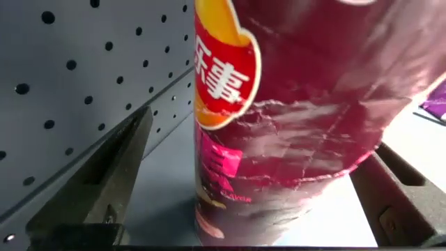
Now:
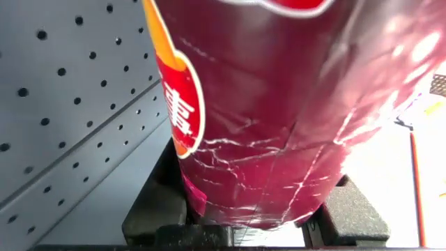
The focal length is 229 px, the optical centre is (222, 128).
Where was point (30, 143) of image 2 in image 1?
[73, 122]
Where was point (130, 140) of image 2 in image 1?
[162, 128]
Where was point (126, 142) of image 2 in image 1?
[158, 130]
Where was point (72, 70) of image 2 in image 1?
[117, 46]
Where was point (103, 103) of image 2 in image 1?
[143, 85]
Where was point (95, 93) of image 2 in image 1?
[137, 74]
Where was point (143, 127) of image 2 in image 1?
[174, 116]
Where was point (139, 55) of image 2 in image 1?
[180, 36]
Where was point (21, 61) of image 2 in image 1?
[73, 29]
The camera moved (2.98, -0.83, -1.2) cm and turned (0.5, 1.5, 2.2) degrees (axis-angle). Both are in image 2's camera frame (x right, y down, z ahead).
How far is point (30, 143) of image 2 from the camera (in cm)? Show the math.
In image 1: (73, 122)
Lens distortion: small
Corrected for the turn = (73, 122) rotated by (-0.5, -1.5, -2.2) degrees = (64, 130)
Parallax in x = 64 - 30 = 34 px
Pixels from centre = 64 - 222 = -158 px
Depth = (focal length * move right - pixels from centre * move ahead) / parallax = (229 * 2.98 - (-158) * (-1.2)) / 34 = (682.42 - 189.6) / 34 = 492.82 / 34 = 14.5 cm
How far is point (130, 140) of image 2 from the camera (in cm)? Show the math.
In image 1: (162, 128)
Lens distortion: small
Corrected for the turn = (162, 128) rotated by (-0.5, -1.5, -2.2) degrees = (156, 132)
Parallax in x = 156 - 130 = 26 px
Pixels from centre = 156 - 222 = -66 px
Depth = (focal length * move right - pixels from centre * move ahead) / parallax = (229 * 2.98 - (-66) * (-1.2)) / 26 = (682.42 - 79.2) / 26 = 603.22 / 26 = 23.2 cm
